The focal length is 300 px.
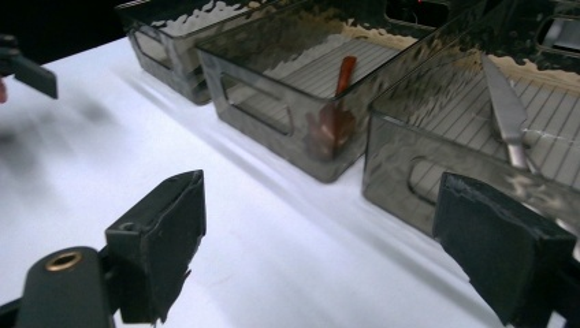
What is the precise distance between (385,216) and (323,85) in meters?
0.18

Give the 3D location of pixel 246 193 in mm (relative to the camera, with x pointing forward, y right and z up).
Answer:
(231, -33, -23)

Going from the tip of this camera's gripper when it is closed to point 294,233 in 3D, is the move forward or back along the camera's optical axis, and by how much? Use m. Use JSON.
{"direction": "forward", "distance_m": 0.089}

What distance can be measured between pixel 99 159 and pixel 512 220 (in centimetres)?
31.4

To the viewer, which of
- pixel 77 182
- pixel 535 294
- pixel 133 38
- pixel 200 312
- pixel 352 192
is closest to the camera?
pixel 535 294

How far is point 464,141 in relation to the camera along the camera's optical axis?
251mm

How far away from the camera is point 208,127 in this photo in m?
0.30

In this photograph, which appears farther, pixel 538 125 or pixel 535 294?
pixel 538 125

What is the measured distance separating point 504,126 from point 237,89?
0.22m

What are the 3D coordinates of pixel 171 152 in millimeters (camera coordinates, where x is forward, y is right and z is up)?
(277, -110, 11)

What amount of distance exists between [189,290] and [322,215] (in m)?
0.10

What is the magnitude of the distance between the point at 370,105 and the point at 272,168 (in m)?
0.10

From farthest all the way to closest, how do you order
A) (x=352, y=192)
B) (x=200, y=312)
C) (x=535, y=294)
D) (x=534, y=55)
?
1. (x=534, y=55)
2. (x=352, y=192)
3. (x=200, y=312)
4. (x=535, y=294)

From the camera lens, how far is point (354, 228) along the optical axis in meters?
0.20

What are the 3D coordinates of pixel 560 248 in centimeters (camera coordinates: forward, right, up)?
(6.0, 5.5, -1.7)

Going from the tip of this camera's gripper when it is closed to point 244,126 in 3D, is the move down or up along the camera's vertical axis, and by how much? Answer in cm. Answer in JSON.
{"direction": "up", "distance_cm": 4.1}

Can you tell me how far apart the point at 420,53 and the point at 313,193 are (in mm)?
138

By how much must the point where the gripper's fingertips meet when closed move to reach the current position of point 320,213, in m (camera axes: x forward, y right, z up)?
(0.098, 0.013, -0.029)

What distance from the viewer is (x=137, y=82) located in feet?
1.26

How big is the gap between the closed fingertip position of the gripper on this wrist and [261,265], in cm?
9.7

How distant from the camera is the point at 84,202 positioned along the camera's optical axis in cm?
24.1

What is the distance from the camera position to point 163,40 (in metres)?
0.29

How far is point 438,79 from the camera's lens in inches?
9.55

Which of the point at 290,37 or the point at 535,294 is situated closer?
the point at 535,294

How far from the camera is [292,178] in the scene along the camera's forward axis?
0.779 feet

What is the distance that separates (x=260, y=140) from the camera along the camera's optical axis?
0.869 feet

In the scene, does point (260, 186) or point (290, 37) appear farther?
point (290, 37)
